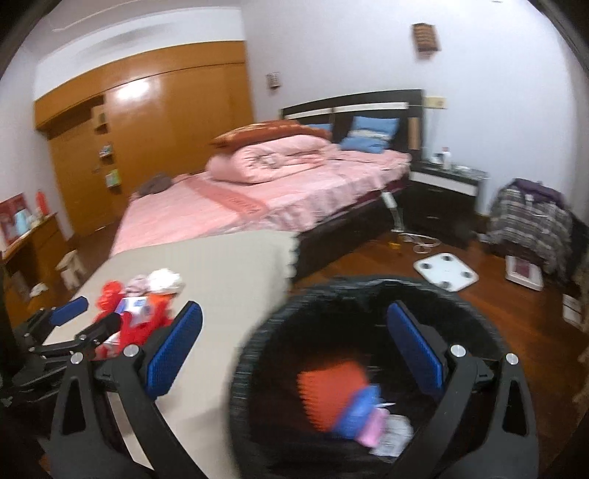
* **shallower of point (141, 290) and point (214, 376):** Point (214, 376).
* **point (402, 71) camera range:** 125.3 cm.
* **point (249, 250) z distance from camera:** 48.9 cm.
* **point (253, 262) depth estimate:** 44.8 cm.
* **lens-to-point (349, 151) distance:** 163.0 cm.
